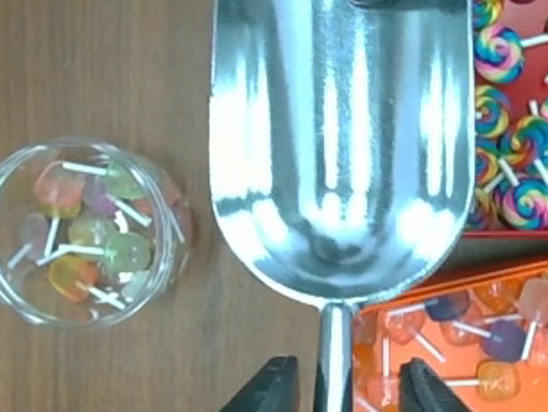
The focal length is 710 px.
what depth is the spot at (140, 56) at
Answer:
Its depth is about 0.370m.
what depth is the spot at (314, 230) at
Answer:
Its depth is about 0.154m.
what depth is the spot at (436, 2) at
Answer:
Its depth is about 0.165m.
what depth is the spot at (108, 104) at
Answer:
Its depth is about 0.371m.
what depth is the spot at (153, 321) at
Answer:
Its depth is about 0.368m.
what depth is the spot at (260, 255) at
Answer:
Its depth is about 0.154m.
